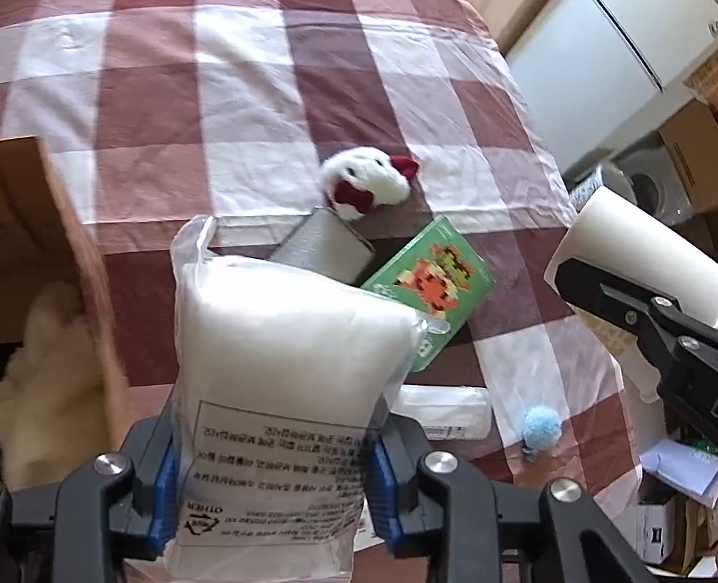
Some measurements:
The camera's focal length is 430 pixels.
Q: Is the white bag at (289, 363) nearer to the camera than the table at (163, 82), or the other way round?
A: white bag
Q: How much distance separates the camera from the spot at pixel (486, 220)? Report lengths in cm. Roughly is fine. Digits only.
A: 44
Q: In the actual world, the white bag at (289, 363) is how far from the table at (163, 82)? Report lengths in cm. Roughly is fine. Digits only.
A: 39
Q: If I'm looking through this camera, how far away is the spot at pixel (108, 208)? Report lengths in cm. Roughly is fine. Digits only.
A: 31
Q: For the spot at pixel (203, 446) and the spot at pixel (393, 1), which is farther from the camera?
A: spot at pixel (393, 1)
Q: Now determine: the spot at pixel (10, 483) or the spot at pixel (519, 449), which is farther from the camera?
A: spot at pixel (519, 449)
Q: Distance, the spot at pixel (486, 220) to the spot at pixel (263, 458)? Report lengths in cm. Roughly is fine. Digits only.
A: 41
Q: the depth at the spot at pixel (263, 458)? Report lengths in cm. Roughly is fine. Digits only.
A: 8
